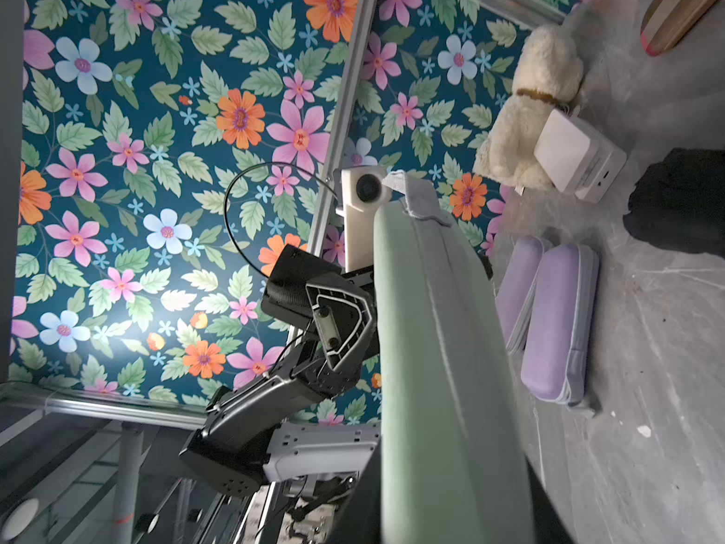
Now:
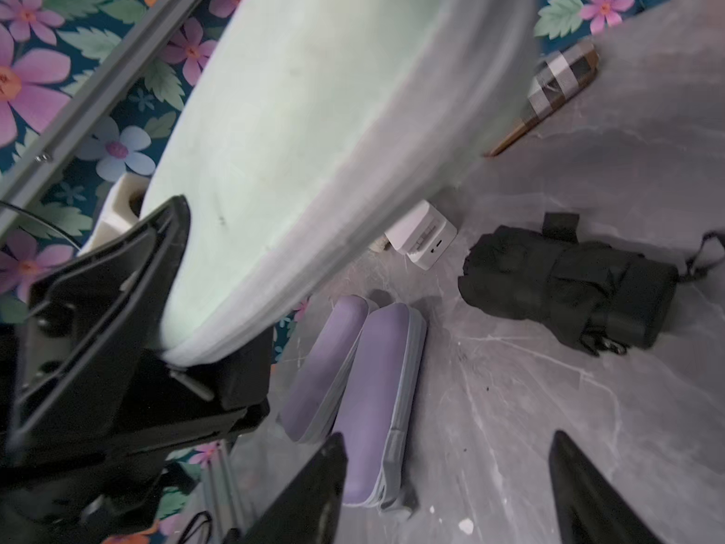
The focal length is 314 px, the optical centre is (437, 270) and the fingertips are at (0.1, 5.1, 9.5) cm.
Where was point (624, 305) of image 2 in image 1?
out of view
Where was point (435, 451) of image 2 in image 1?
[614, 369]
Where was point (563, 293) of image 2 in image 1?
out of view
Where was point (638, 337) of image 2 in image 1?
out of view
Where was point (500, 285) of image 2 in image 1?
[669, 222]
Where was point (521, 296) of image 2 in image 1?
[694, 232]
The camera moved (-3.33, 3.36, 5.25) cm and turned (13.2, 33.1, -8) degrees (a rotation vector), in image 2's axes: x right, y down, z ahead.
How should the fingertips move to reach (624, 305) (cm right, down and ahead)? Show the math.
Same point in image 1: out of view, so can't triangulate
Estimated depth ≈ 18.8 cm
Right of the camera = (x - centre x) · depth / focal length = (624 - 437) · 18.8 / 314 = 11.2 cm
Down from the camera = (y - centre y) · depth / focal length = (305 - 270) · 18.8 / 314 = 2.1 cm
Offset = (right, down, depth) - fingertips = (11.2, 2.1, 18.8) - (0.1, 5.1, 9.5) = (11.1, -3.0, 9.3) cm
Between the fingers? no
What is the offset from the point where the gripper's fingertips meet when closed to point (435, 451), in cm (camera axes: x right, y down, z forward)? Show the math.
Same point in image 1: (614, 369)
Lens distortion: small
With the camera's turn undone = (614, 369) rotated by (-13.2, -33.1, 8) degrees = (404, 450)
Parallax in x = 404 - 435 = -31 px
Pixels from centre = 404 - 437 = -33 px
Depth = (focal length · move right - pixels from centre · move ahead) / parallax = (314 · (-3.33) - (-33) · 5.25) / (-31) = (-1045.62 - (-173.25)) / (-31) = -872.37 / (-31) = 28.1 cm
Right of the camera ≈ -0.2 cm
Down from the camera ≈ 15.2 cm
Offset = (right, down, depth) - fingertips = (-0.2, 15.2, 28.1) - (0.1, 5.1, 9.5) = (-0.3, 10.1, 18.6) cm
Between the fingers? no
